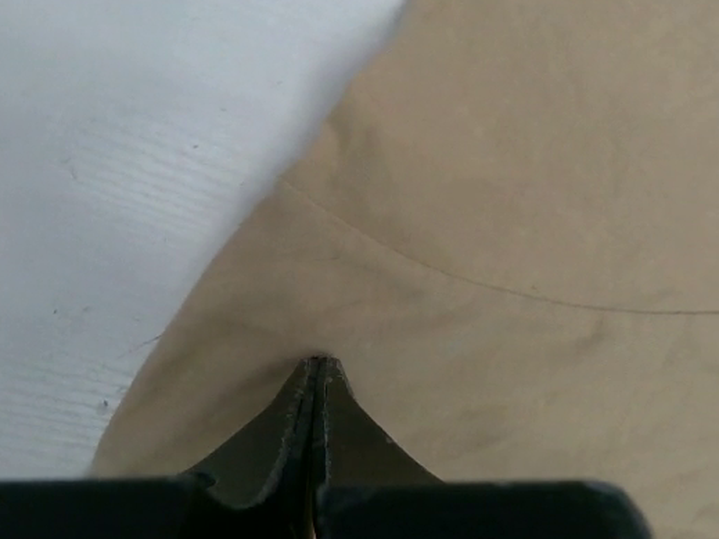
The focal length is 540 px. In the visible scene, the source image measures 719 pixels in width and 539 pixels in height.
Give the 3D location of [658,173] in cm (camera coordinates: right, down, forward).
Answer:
(9.8, -3.1, 17.6)

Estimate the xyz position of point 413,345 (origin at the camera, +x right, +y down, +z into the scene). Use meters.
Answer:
(0.017, 0.023, 0.166)

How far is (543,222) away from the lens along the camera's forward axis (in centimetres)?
17.1

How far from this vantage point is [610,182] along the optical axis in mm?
174

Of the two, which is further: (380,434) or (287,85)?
(287,85)

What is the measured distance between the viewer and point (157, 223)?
15.2cm

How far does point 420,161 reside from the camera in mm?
163

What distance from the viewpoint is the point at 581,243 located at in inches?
6.85

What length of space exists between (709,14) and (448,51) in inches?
3.51

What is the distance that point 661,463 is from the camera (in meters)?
0.186

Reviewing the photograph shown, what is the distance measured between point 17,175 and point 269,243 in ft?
0.233

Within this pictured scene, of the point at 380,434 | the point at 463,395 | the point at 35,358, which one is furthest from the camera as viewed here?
the point at 463,395

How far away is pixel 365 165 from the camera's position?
0.526 ft

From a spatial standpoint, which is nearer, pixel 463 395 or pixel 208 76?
pixel 208 76

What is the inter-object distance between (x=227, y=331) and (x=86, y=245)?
0.151 feet

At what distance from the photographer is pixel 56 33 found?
5.67 inches

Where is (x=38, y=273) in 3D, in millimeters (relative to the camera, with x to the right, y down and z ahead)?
(-90, 1, 148)

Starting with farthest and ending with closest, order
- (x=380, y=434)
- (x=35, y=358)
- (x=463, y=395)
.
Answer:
(x=463, y=395) > (x=35, y=358) > (x=380, y=434)

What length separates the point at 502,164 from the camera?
167 mm

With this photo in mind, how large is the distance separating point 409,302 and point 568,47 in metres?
0.093

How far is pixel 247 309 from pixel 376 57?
83mm

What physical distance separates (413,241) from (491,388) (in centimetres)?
5.4
